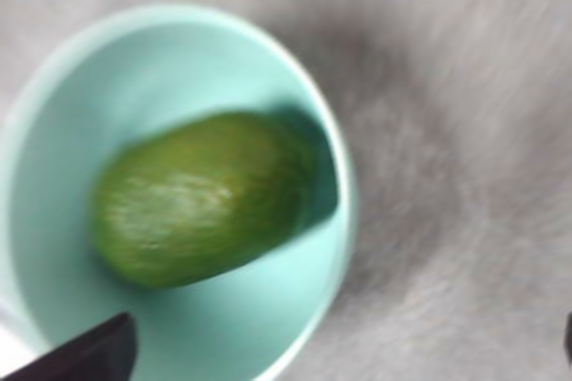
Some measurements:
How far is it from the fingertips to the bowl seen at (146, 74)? ~132 mm.
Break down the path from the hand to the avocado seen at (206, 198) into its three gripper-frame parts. Left: 44 mm, then up: 6 mm, then forward: 59 mm.
